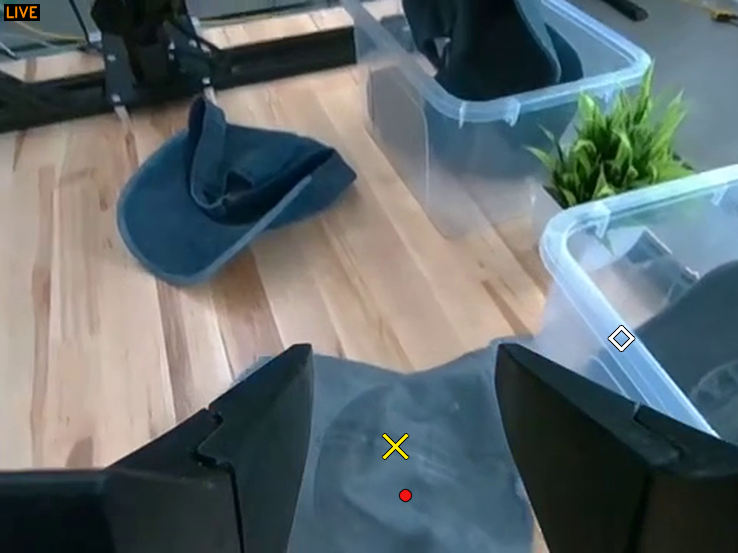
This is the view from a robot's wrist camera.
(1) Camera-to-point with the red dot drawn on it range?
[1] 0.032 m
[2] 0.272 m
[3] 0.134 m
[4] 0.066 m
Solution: 2
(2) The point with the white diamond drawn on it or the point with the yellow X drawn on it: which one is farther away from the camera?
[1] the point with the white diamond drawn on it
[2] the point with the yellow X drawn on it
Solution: 2
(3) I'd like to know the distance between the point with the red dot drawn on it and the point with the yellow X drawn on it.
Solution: 0.026 m
